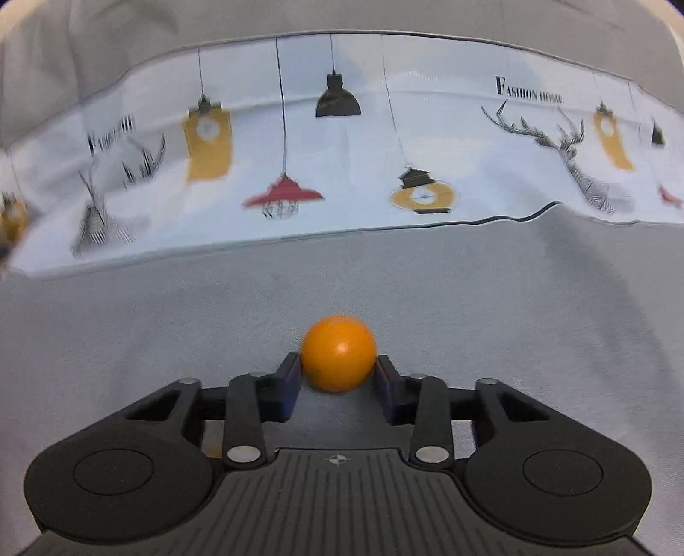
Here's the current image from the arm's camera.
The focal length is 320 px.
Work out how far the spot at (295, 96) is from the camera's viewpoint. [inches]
about 13.5 in

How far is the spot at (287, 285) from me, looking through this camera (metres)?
about 0.215 m

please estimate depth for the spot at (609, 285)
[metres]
about 0.175 m

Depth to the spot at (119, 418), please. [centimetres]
about 6.1 cm

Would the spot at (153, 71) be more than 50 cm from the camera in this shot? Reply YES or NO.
NO

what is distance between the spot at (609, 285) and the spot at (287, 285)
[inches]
about 9.4 in

